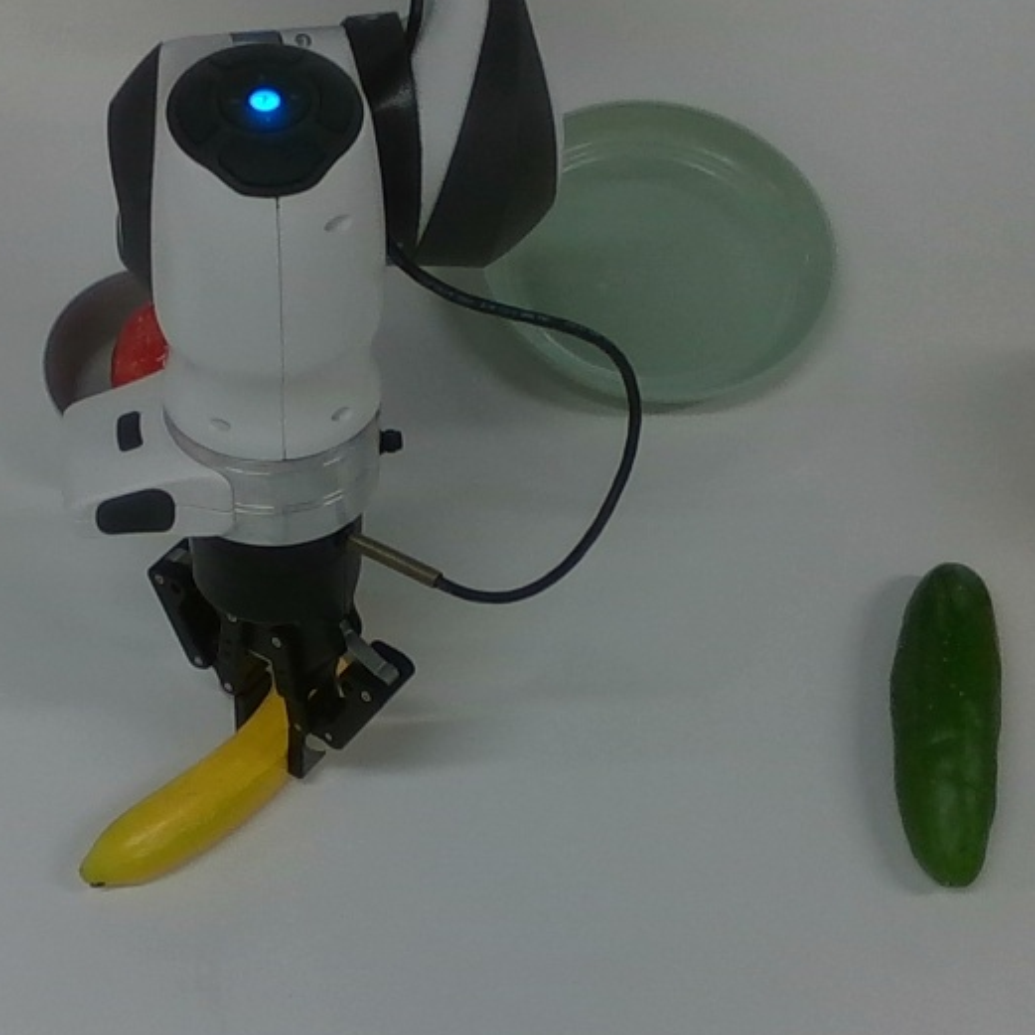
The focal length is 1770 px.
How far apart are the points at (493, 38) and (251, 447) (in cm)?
18.7
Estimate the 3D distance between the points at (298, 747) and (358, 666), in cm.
7.8
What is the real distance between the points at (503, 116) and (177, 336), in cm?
15.7
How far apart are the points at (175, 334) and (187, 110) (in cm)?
8.4
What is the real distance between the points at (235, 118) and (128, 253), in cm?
10.7
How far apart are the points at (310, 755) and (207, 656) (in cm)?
6.8
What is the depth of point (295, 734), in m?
0.82
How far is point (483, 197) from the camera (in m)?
0.70
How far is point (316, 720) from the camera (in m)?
0.82
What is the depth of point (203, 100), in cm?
60.6
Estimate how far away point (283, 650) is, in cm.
77.5
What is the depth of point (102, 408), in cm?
72.1
